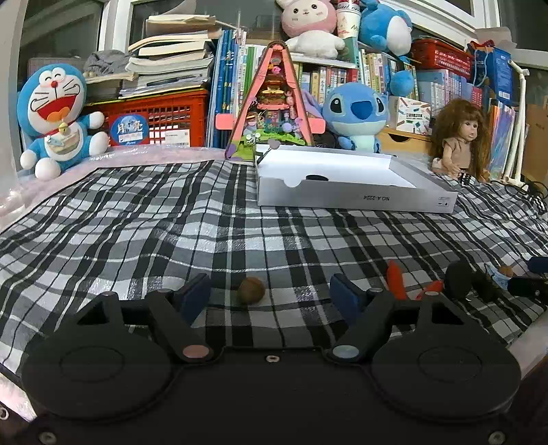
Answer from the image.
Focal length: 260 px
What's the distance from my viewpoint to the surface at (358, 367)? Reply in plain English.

Relative to the camera, the surface at (358, 367) sits at a depth of 5 cm.

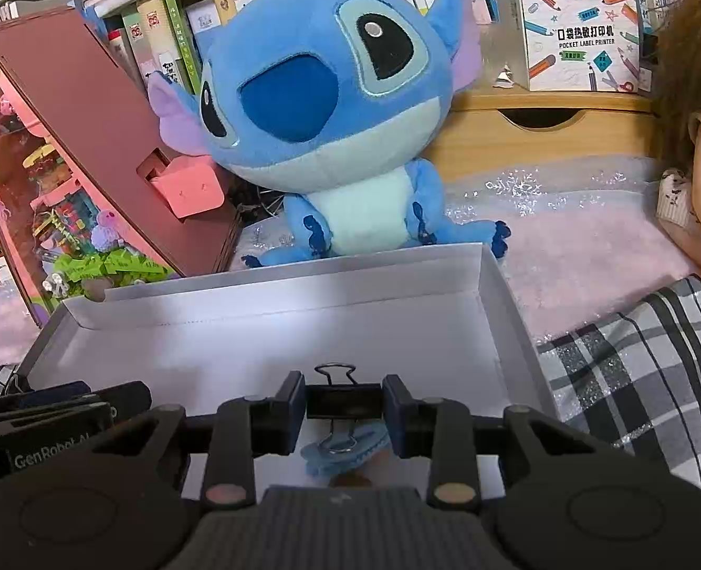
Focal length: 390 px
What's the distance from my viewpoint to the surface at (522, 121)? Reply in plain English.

Relative to the camera, the surface at (522, 121) sits at a depth of 27 cm.

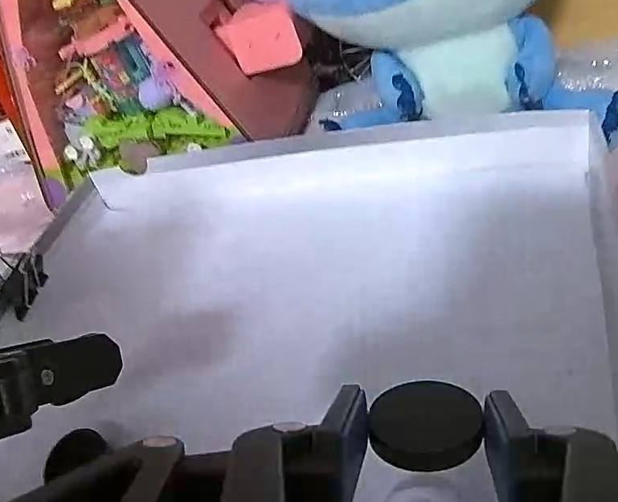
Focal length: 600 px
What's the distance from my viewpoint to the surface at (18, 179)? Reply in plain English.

Relative to the camera, the surface at (18, 179) sits at a depth of 46 cm.

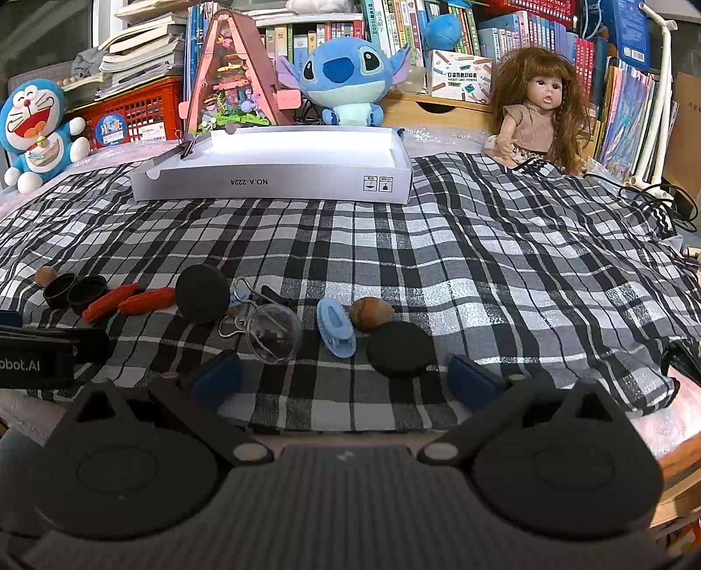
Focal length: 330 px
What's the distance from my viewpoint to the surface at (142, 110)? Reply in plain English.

Relative to the camera, the surface at (142, 110) sits at a depth of 50 cm.

